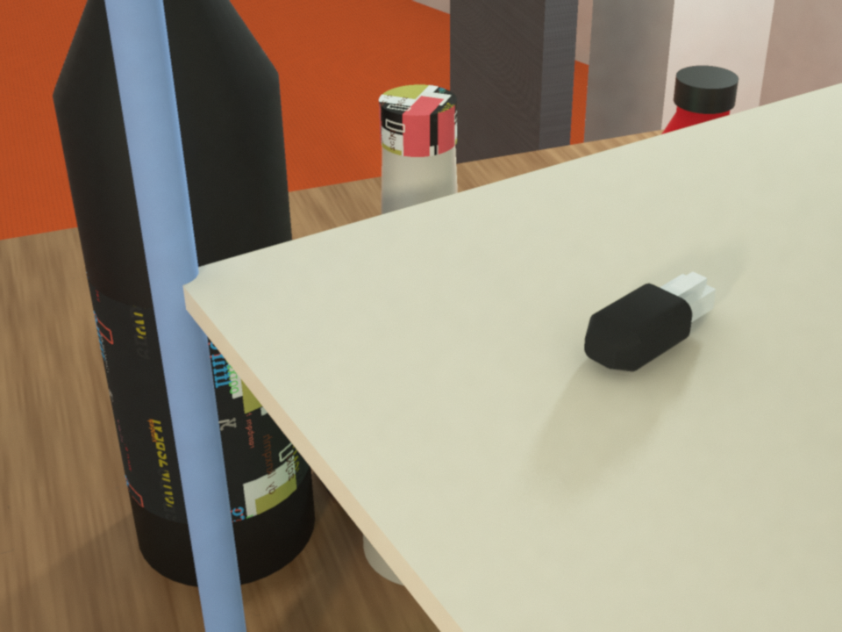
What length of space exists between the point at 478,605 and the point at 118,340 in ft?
0.930

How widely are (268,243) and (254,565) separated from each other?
165 mm

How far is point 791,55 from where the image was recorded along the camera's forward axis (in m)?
2.968

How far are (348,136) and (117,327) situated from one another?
265.7 cm

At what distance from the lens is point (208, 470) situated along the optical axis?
406 millimetres

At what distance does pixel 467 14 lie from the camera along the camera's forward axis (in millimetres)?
2021

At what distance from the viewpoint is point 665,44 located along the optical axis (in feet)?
5.951

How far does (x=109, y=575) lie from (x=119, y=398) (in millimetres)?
103

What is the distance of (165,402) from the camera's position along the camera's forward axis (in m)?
0.506

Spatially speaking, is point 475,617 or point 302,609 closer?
point 475,617

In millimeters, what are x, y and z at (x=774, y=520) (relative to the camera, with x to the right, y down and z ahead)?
(81, 47, 276)

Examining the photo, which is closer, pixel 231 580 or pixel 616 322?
pixel 616 322

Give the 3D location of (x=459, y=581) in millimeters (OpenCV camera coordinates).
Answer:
(8, 58, 261)

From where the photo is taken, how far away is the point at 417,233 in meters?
0.392

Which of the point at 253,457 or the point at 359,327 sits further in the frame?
the point at 253,457

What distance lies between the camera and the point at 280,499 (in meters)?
0.554

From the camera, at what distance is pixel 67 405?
2.249 ft
